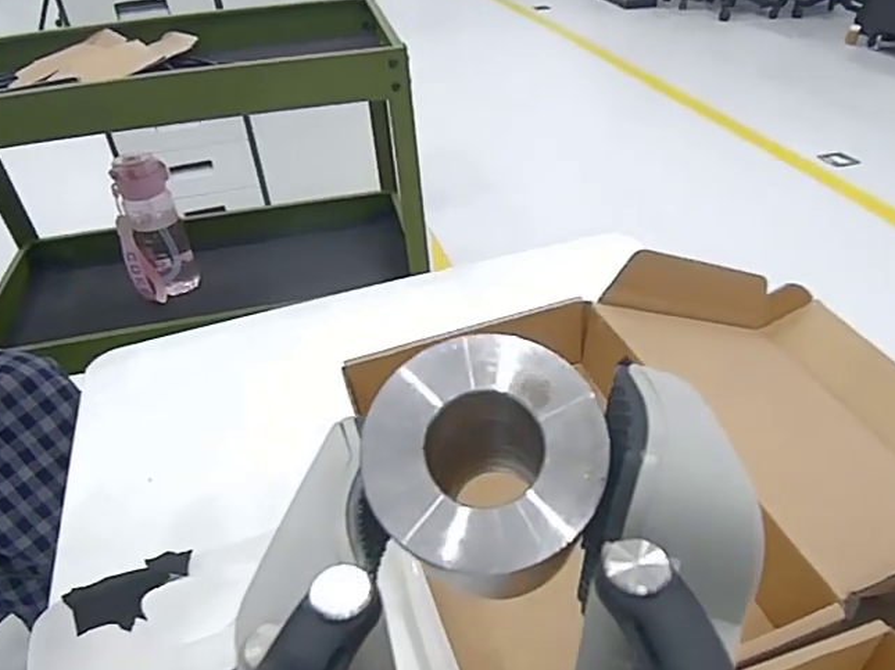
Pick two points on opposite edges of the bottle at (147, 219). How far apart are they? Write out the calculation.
Physical size ≈ 21.2 cm
Edge pixels: (127, 155), (171, 295)
Size in the image = √((171 - 127)² + (295 - 155)²) = 147 px
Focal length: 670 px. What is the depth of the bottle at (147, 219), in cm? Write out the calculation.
Distance = focal length × physical size / size in the image = 670 × 21.2 / 147 = 96.6 cm
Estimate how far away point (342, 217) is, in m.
1.175
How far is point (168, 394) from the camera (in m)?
0.600
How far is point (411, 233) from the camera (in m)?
0.916
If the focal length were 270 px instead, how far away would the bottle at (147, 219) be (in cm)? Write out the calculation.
Distance = focal length × physical size / size in the image = 270 × 21.2 / 147 = 38.9 cm
